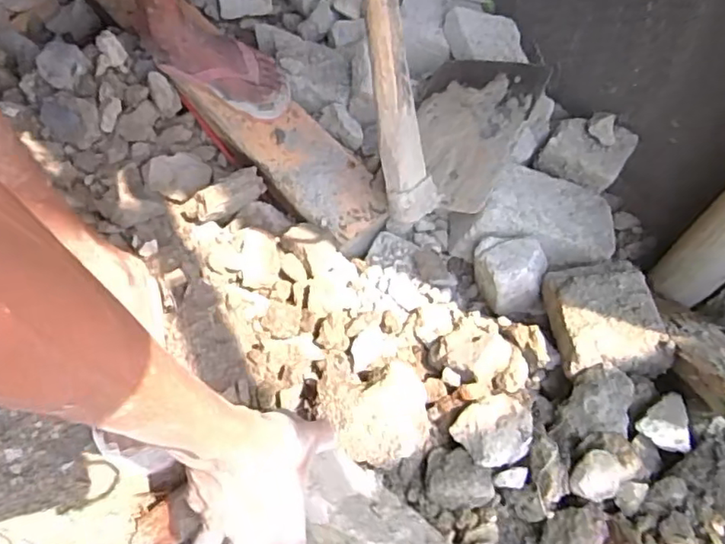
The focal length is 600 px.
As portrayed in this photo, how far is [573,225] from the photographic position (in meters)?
0.779

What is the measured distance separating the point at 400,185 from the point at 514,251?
0.158 metres

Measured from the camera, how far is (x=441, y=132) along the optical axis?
838 mm

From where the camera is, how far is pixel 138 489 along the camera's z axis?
61.8cm

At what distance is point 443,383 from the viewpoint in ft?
2.186

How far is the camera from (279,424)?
1.340ft

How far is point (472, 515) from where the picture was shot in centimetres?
56.0

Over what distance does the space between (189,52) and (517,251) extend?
1.807 ft

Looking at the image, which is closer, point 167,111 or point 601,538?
point 601,538

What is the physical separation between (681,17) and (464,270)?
1.270 feet

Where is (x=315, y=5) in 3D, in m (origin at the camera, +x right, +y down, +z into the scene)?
(-0.083, -0.470, 1.064)

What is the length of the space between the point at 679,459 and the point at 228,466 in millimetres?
440

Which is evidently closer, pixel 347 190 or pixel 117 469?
pixel 117 469

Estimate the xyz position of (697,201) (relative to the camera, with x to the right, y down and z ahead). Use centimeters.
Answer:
(39.8, -8.4, 73.0)

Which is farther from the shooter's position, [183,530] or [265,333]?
[265,333]

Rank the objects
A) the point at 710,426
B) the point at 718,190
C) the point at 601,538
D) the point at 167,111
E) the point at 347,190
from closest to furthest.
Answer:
the point at 601,538 → the point at 710,426 → the point at 718,190 → the point at 347,190 → the point at 167,111

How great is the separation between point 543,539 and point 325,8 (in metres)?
0.886

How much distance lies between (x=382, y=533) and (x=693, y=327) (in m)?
0.422

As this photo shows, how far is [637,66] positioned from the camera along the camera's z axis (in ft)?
2.521

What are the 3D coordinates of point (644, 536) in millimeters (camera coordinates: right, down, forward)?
(241, 226, 524)

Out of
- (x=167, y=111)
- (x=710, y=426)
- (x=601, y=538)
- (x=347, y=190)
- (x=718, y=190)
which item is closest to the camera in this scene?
(x=601, y=538)

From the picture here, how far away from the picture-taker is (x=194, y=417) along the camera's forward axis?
32.3cm

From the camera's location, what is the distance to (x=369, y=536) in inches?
17.40
